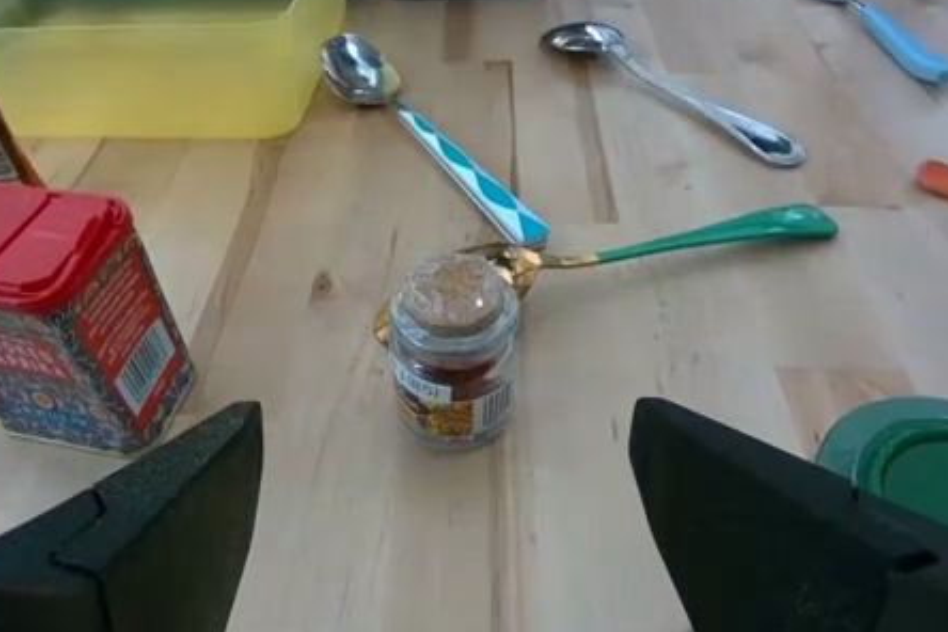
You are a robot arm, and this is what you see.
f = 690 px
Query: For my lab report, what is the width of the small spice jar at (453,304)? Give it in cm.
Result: approx. 3.8 cm
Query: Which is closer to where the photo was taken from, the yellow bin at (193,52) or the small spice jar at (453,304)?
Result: the small spice jar
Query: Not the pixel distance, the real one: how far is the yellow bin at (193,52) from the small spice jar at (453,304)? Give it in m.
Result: approx. 0.220 m
